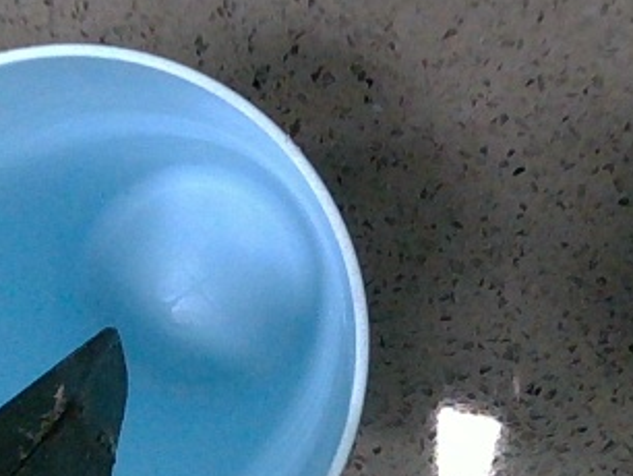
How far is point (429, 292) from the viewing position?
18.7 centimetres

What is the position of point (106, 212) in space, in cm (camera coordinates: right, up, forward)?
(-4.6, 0.6, 18.8)

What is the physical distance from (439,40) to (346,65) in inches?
0.87

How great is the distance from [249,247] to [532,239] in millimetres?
64

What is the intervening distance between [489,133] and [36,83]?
4.17 inches

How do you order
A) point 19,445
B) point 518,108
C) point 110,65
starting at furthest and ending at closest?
point 518,108
point 110,65
point 19,445

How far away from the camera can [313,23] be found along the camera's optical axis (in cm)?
18.7

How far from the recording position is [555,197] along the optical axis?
0.607ft

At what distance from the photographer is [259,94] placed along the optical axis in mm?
187

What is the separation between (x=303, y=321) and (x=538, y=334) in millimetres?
53

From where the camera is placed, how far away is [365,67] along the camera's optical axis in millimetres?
186

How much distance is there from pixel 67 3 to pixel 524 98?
0.107m

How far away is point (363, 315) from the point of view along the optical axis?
0.354 ft

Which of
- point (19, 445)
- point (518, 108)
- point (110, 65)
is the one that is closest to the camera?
point (19, 445)

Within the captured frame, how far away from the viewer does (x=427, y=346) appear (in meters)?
0.187

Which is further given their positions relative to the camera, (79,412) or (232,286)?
(232,286)

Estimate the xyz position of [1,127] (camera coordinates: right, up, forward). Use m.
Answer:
(-0.047, 0.017, 0.125)

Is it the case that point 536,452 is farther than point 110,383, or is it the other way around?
point 536,452

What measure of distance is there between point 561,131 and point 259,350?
85 mm

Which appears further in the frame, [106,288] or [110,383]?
[106,288]

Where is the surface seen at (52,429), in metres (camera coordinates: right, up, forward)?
(-0.026, -0.019, 0.085)

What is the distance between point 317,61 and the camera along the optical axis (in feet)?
0.613

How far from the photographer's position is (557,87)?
0.604 feet
